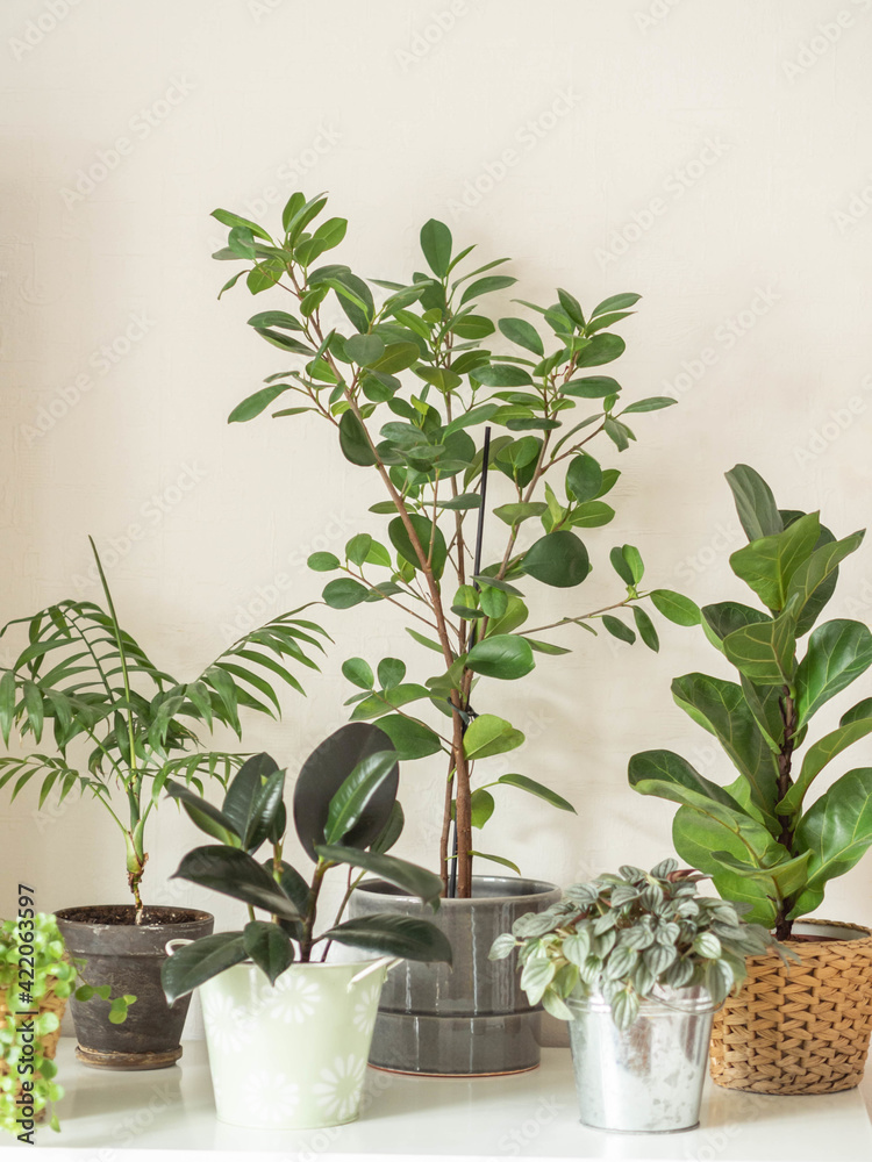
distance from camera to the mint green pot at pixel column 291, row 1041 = 4.6 feet
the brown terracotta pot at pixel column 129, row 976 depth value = 5.0 feet
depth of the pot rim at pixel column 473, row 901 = 5.0 feet
